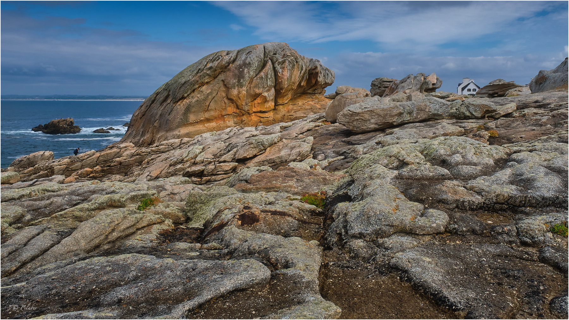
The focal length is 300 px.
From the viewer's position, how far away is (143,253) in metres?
10.8

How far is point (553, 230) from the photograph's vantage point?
9.43 meters

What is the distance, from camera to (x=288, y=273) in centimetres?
849

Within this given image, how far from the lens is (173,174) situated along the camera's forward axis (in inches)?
1097

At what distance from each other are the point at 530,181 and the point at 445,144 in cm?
568

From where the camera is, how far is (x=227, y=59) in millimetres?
42812

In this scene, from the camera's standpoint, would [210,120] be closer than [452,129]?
No

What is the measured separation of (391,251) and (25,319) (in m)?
9.46

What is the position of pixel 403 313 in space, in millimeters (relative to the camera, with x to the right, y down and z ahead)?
(2854, 3663, 7188)

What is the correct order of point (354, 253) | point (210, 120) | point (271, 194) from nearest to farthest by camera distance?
point (354, 253)
point (271, 194)
point (210, 120)

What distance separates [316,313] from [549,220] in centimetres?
857

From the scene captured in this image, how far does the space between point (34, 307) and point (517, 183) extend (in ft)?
54.8

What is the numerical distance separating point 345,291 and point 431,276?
2.31 metres

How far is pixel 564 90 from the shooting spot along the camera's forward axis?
37500 millimetres

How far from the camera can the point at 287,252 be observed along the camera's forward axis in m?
9.67

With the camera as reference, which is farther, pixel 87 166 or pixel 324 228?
pixel 87 166

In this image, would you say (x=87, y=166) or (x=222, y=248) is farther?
(x=87, y=166)

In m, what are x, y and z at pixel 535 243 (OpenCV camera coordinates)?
(7.75, 2.57, 9.27)

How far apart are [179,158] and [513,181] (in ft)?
85.6

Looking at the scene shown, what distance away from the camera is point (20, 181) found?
3412 centimetres

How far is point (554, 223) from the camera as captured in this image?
960 cm

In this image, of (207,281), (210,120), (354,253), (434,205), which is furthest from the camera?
(210,120)

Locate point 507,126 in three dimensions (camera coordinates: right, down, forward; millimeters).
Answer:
(17931, -2703, 24125)
